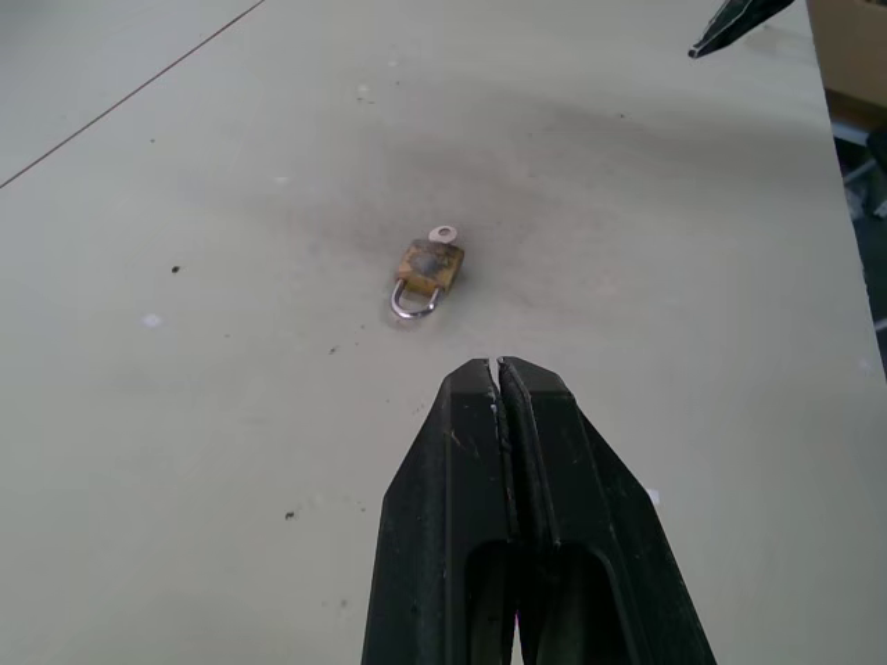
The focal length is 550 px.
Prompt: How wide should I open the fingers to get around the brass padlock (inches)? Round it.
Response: 1 inch

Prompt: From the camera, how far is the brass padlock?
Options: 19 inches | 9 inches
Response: 9 inches

